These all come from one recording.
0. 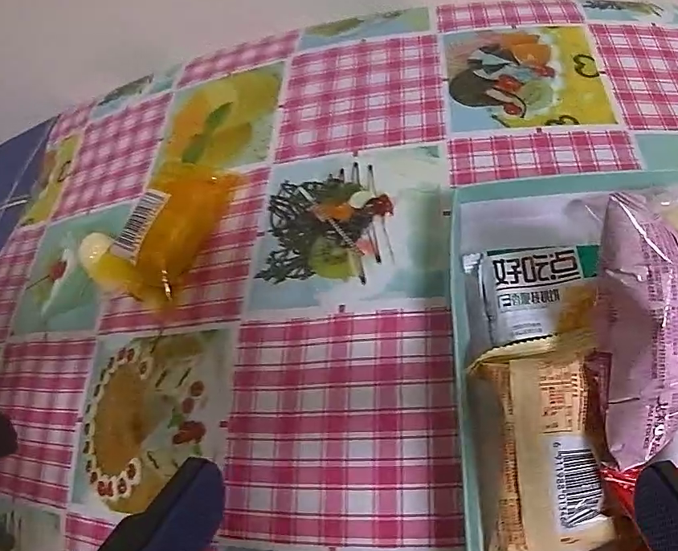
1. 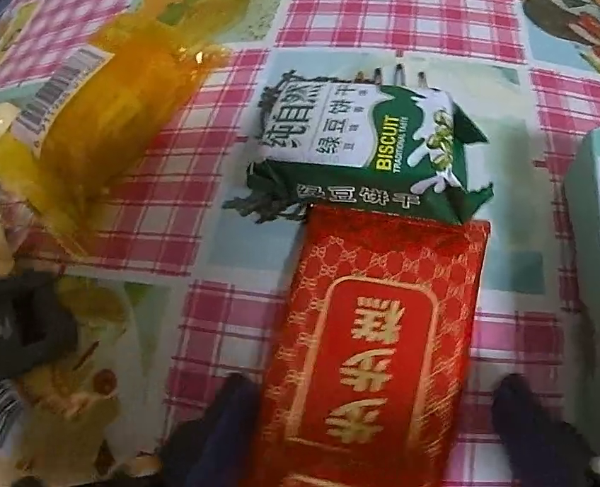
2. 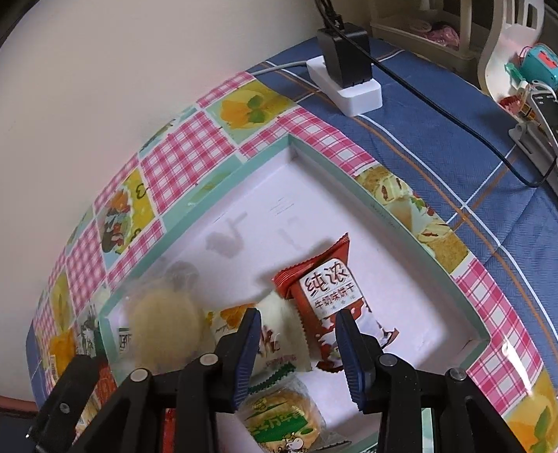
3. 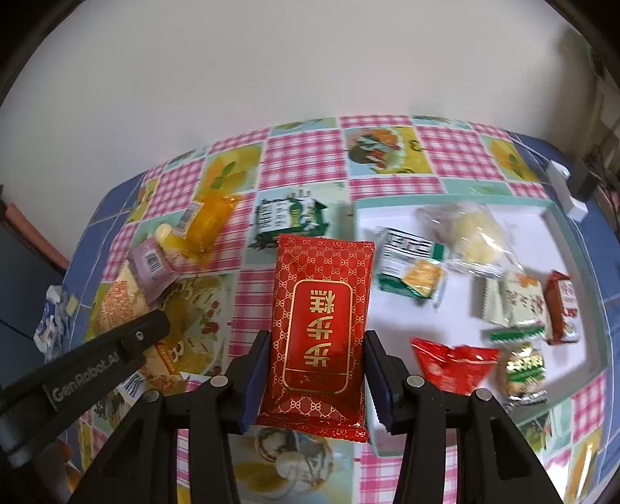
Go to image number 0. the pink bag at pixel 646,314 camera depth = 14.0 centimeters
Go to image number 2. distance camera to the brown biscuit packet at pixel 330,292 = 14.0 centimeters
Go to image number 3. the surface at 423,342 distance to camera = 14.2 centimeters
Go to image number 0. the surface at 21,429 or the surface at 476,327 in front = the surface at 476,327
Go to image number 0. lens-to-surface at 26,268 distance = 39.0 centimeters
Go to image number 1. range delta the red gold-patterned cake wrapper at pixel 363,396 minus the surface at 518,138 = -4.6 centimeters
